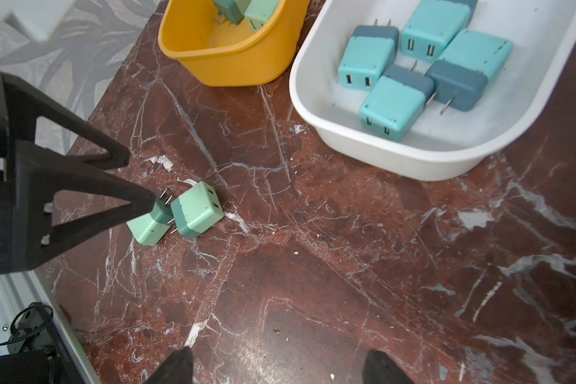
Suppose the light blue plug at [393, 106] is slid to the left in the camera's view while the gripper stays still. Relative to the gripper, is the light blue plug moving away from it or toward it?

toward it

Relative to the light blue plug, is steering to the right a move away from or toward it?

toward

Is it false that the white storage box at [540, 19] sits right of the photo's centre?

no

